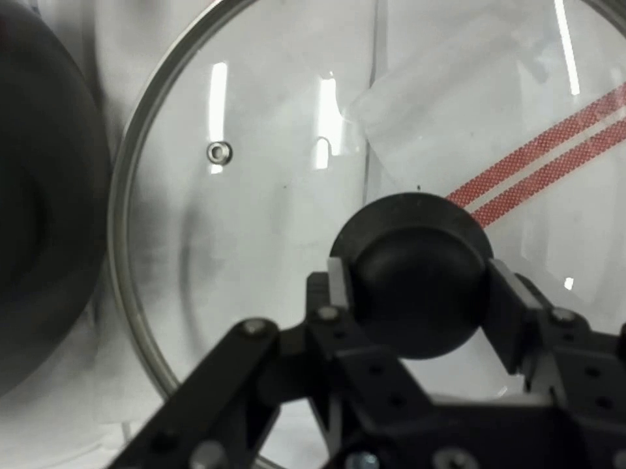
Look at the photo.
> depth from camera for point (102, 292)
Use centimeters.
I'd say 27.2 centimeters.
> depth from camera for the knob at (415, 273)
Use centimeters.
I'd say 15.1 centimeters.
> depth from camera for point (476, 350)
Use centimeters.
I'd say 26.0 centimeters.
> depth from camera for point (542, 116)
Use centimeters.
I'd say 24.7 centimeters.
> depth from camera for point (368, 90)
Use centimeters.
I'd say 25.5 centimeters.
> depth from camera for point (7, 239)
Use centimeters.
I'd say 17.0 centimeters.
